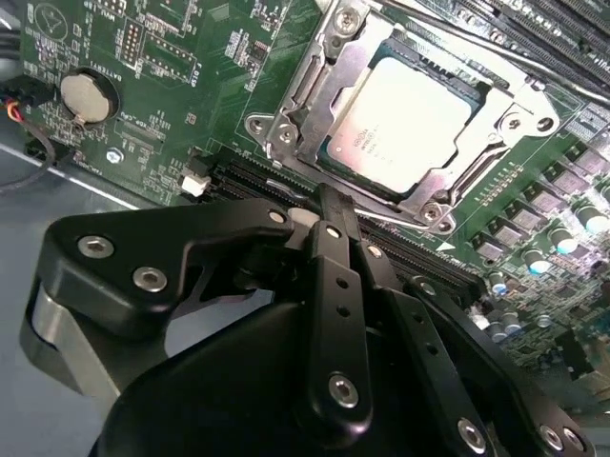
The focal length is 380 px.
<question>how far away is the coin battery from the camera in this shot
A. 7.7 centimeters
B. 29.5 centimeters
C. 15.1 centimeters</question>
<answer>C</answer>
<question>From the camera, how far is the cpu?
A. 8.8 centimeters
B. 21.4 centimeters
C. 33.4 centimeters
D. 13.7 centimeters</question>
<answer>D</answer>
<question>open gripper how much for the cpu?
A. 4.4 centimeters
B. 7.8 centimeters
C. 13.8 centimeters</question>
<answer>A</answer>
